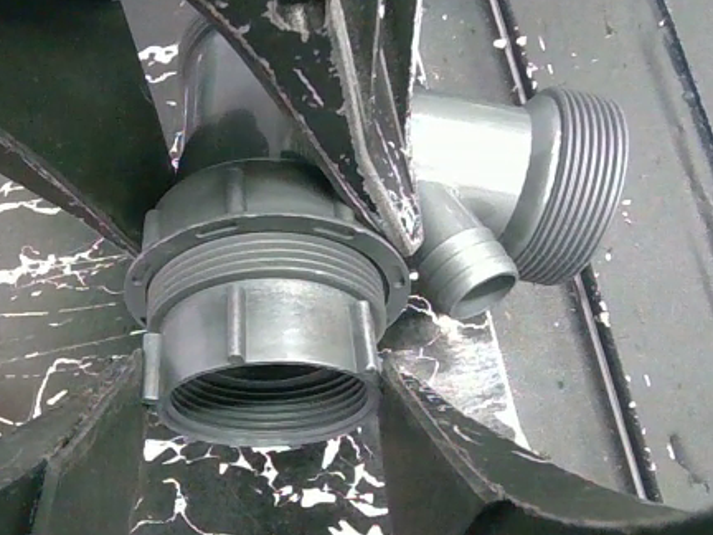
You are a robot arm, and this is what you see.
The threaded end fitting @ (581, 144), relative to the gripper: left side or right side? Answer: Right
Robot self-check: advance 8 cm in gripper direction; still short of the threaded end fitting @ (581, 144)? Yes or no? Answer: No
